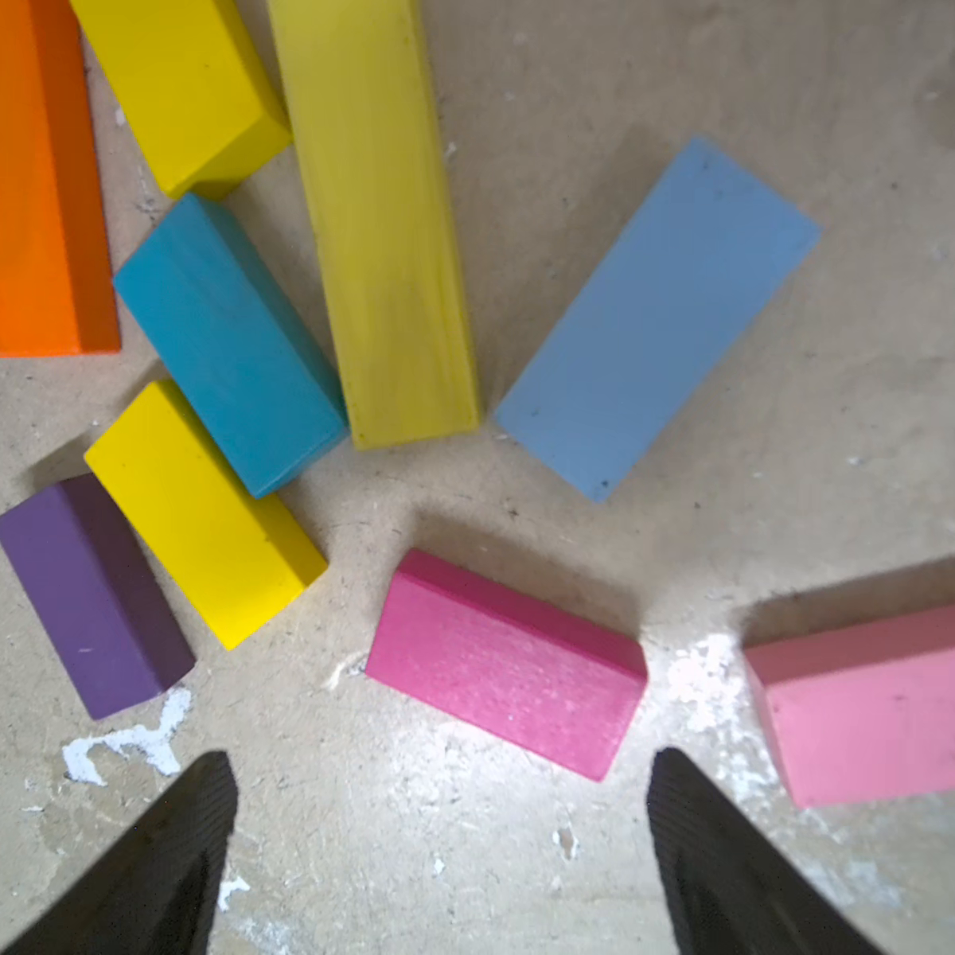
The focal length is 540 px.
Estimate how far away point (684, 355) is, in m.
0.103
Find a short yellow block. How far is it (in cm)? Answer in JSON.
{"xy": [189, 83], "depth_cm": 11.4}
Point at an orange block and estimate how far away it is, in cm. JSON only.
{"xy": [30, 182], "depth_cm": 12.7}
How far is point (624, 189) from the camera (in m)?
0.113
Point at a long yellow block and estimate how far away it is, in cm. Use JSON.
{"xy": [379, 224], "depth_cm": 11.2}
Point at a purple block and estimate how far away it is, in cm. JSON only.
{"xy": [87, 597], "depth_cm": 14.6}
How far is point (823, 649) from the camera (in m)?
0.114
